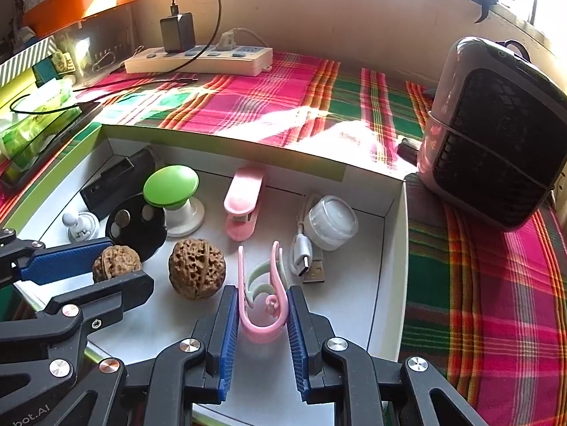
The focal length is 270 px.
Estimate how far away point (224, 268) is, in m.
0.130
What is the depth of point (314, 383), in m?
0.066
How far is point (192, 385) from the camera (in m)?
0.066
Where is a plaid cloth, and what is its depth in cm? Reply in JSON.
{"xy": [471, 322], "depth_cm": 11.9}
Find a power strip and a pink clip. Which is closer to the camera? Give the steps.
Power strip: pixel (243, 60), depth ≈ 30.4 cm
Pink clip: pixel (240, 203), depth ≈ 14.3 cm
Depths: 14.3 < 30.4
Closer to the camera: pink clip
